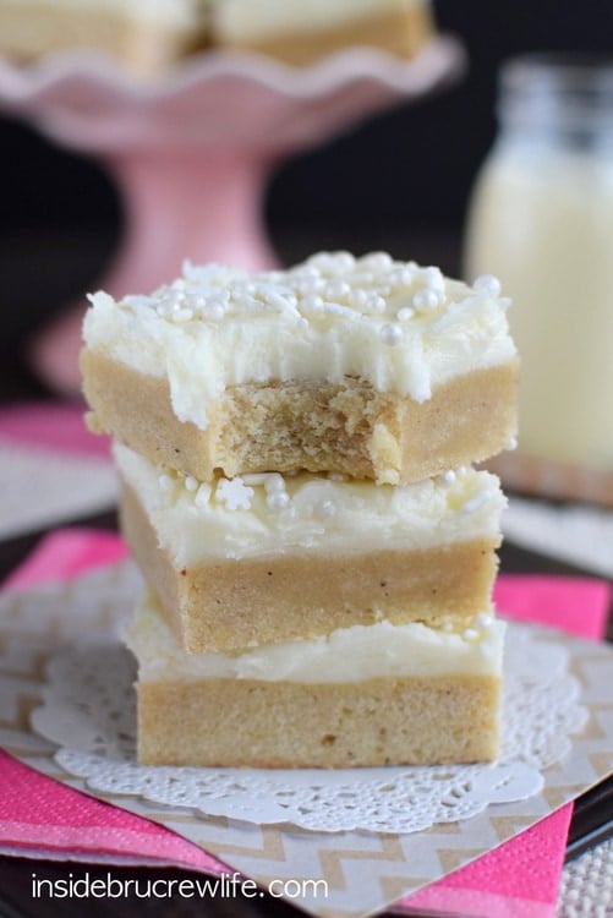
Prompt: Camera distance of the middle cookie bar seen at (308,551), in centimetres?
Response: 33.5cm.

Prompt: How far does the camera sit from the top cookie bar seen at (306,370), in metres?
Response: 0.331m.

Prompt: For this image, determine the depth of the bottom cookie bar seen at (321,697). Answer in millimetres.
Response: 347mm.

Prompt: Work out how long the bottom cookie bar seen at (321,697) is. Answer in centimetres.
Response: 6.2cm.

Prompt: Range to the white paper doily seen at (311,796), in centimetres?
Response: 33.5cm.

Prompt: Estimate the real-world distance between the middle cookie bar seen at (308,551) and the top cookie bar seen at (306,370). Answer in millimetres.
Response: 31mm.

